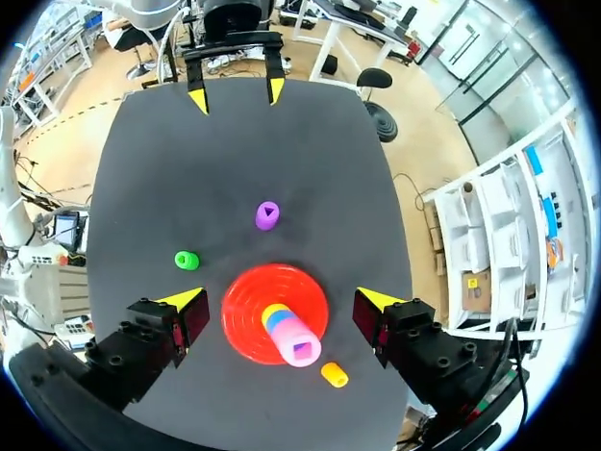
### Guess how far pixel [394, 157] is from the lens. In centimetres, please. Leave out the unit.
150

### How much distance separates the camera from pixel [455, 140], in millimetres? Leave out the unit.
1887

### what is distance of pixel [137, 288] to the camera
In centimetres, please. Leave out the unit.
26

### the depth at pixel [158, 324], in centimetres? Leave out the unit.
6

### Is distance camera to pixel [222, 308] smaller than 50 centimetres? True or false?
true

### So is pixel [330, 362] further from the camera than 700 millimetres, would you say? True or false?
false

